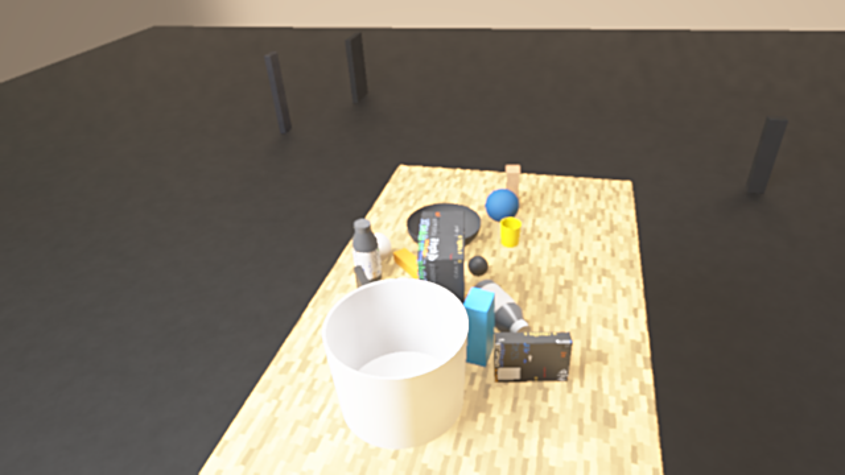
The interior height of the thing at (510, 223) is 4 cm.
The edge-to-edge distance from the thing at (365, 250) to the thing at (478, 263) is 16 cm.
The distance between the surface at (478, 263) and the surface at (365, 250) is 21 cm.
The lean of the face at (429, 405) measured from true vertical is 3 degrees.
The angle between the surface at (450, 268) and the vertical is 0 degrees.
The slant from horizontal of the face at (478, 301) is 1 degree.
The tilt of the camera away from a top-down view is 56 degrees.
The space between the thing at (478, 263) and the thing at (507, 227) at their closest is 8 cm.
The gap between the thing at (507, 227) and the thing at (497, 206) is 3 cm.
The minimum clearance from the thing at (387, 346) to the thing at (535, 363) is 4 cm.
